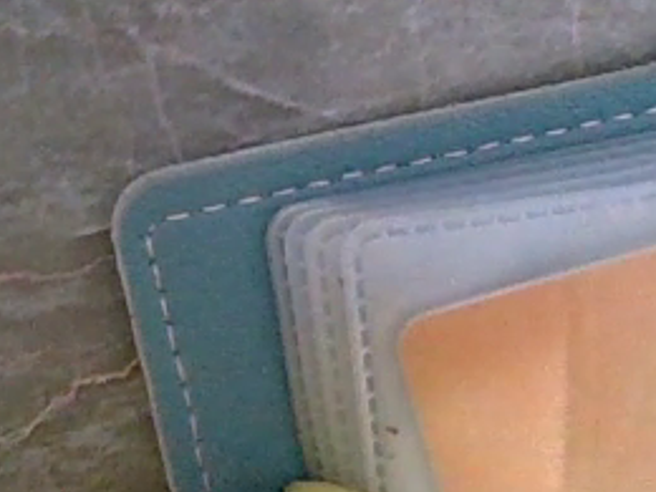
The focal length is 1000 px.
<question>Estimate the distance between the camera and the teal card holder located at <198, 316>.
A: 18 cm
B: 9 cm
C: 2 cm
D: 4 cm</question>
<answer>B: 9 cm</answer>
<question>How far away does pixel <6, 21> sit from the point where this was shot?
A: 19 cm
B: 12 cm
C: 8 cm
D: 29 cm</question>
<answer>C: 8 cm</answer>
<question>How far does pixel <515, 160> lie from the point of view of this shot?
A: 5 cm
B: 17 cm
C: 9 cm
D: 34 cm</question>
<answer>C: 9 cm</answer>
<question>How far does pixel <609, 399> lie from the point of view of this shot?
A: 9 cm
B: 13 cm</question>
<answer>A: 9 cm</answer>
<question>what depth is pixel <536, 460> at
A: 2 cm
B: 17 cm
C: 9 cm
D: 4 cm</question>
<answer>C: 9 cm</answer>
